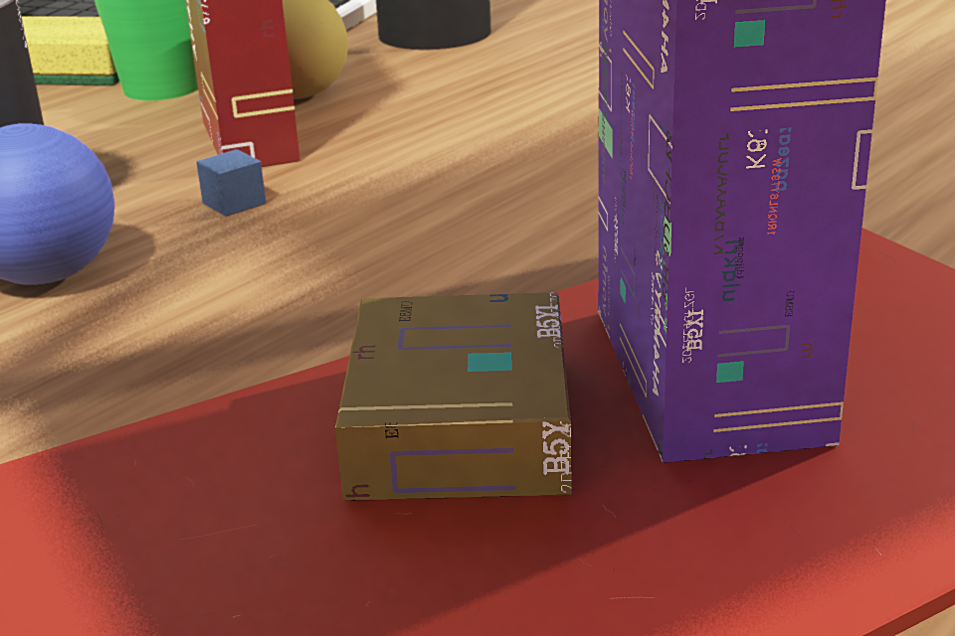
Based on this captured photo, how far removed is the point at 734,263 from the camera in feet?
1.216

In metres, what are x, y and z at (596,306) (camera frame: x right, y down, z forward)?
(0.046, -0.004, 0.496)

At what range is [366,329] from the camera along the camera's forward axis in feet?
1.406

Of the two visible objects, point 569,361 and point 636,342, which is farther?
point 569,361

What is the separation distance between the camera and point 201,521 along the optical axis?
384 millimetres

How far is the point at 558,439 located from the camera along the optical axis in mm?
378

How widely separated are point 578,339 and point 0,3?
0.938 ft

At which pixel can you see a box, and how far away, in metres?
(456, 398), 0.387 metres

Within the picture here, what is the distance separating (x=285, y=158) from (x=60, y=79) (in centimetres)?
22.0

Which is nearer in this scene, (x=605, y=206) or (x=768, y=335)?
(x=768, y=335)

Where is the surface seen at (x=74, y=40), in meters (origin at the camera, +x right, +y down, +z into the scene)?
(-0.245, -0.169, 0.786)

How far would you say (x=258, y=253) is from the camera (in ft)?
1.858

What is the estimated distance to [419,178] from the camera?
0.638 metres

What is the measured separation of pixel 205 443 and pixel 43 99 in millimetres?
430

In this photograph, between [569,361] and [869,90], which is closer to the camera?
[869,90]

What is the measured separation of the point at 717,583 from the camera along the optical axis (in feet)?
1.147

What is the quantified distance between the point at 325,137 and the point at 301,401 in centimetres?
28.4

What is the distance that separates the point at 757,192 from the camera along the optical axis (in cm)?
36.1
